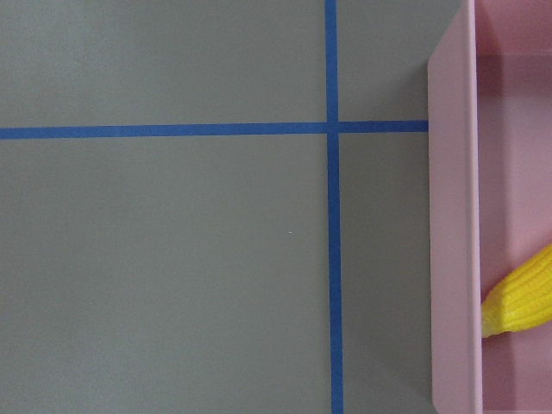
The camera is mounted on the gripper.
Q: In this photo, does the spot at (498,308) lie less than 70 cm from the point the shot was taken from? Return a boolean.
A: true
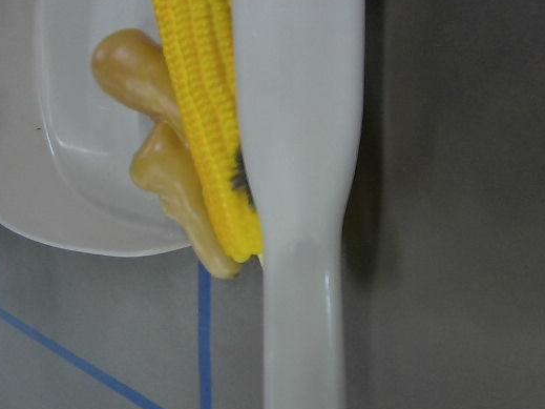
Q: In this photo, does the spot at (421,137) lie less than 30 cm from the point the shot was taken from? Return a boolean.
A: true
